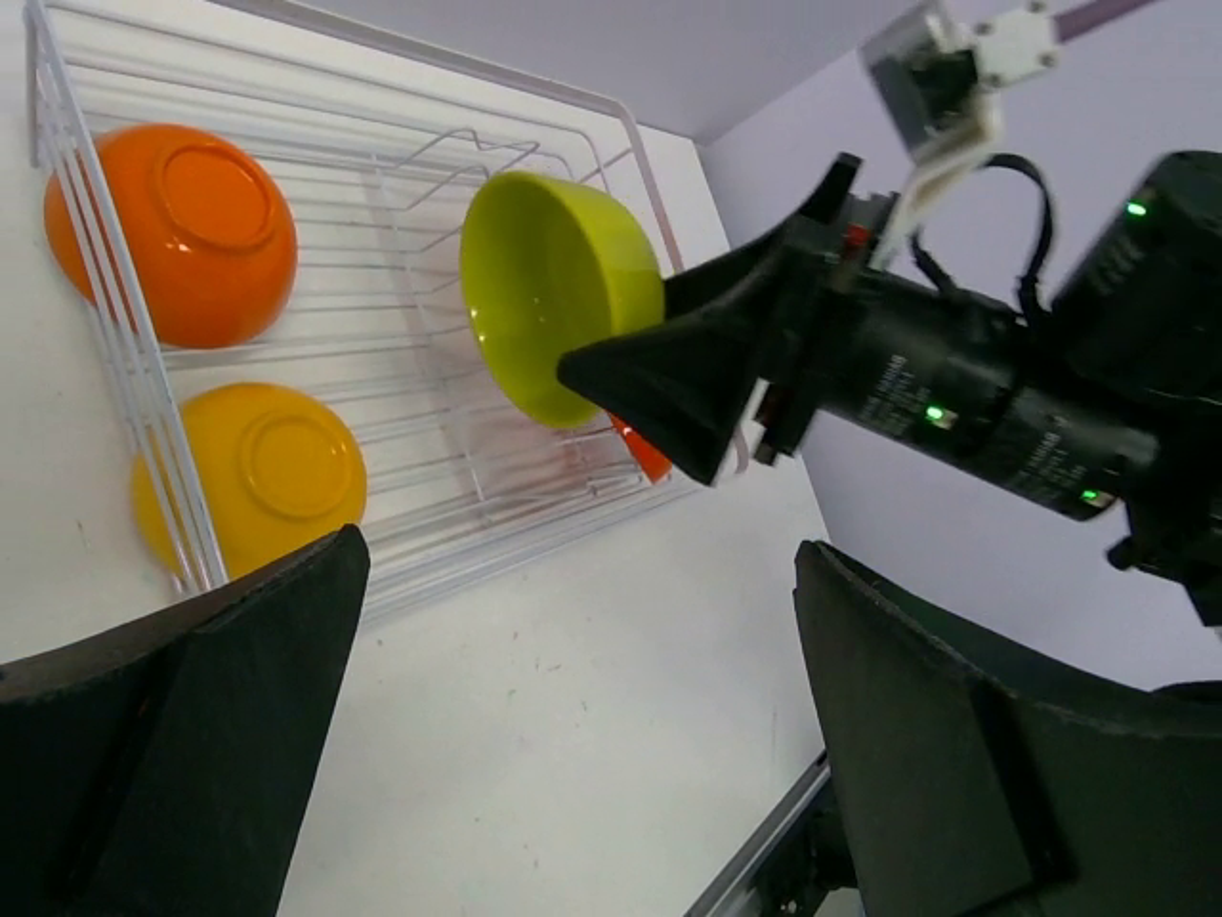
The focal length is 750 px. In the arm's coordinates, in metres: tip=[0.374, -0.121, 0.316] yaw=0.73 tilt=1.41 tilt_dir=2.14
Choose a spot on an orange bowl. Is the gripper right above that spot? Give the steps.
Orange bowl: at (205, 218)
Where the gripper would land: (130, 702)
Gap right in the picture ≈ -0.047 m (measured parallel to the ground, though from here the point appears right of the landing spot)
Gap up in the picture ≈ 0.208 m
Picture right, in the arm's axes = (cos(yaw), sin(yaw)) = (cos(0.73), sin(0.73)) = (0.745, 0.667)
Picture up, in the arm's axes = (-sin(yaw), cos(yaw)) = (-0.667, 0.745)
Move = gap right × picture right + gap up × picture up = -0.047 × (0.745, 0.667) + 0.208 × (-0.667, 0.745) = (-0.174, 0.124) m
Target = tip + move = (0.374, -0.121) + (-0.174, 0.124) = (0.200, 0.003) m
Distance to move = √((-0.174)² + 0.124²) = 0.214 m
Lined up (within 0.02 m)? 0.214 ≥ 0.02, so no
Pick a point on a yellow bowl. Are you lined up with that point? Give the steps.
Yellow bowl: at (562, 276)
Where the gripper would land: (130, 702)
Gap right in the picture ≈ 0.085 m
Gap up in the picture ≈ 0.188 m
Picture right, in the arm's axes = (cos(yaw), sin(yaw)) = (cos(0.73), sin(0.73)) = (0.745, 0.667)
Picture up, in the arm's axes = (-sin(yaw), cos(yaw)) = (-0.667, 0.745)
Move = gap right × picture right + gap up × picture up = 0.085 × (0.745, 0.667) + 0.188 × (-0.667, 0.745) = (-0.062, 0.197) m
Target = tip + move = (0.374, -0.121) + (-0.062, 0.197) = (0.312, 0.076) m
Distance to move = √((-0.062)² + 0.197²) = 0.207 m
Lined up (within 0.02 m)? 0.207 ≥ 0.02, so no
